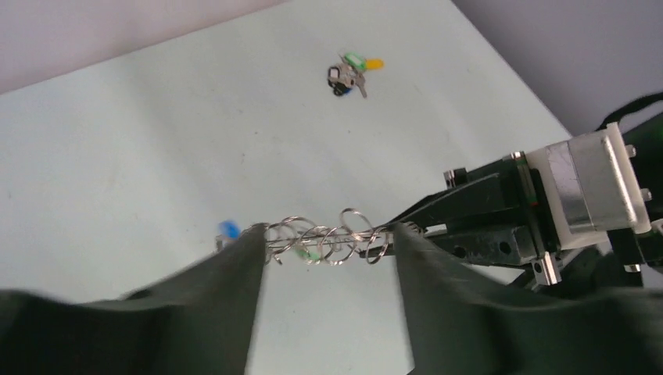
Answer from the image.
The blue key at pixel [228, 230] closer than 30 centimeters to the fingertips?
no
